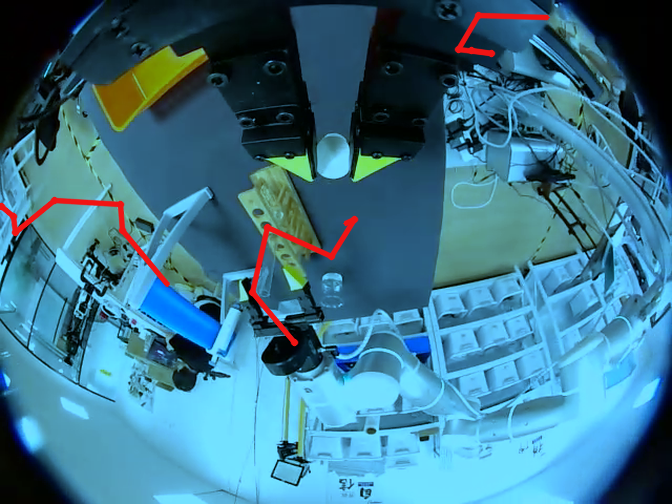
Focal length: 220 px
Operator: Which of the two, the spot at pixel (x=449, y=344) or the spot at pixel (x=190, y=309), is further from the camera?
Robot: the spot at pixel (x=449, y=344)
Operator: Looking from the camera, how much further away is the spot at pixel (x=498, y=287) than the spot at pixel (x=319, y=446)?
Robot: roughly 41 cm
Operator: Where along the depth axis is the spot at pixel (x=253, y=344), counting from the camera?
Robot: roughly 275 cm
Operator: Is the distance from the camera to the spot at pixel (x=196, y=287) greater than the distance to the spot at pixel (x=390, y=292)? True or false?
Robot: true
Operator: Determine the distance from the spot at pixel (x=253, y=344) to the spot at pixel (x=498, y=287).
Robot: roughly 307 cm
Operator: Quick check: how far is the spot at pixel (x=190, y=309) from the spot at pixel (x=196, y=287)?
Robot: roughly 217 cm
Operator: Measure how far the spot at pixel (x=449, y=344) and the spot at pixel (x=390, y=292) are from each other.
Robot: roughly 144 cm
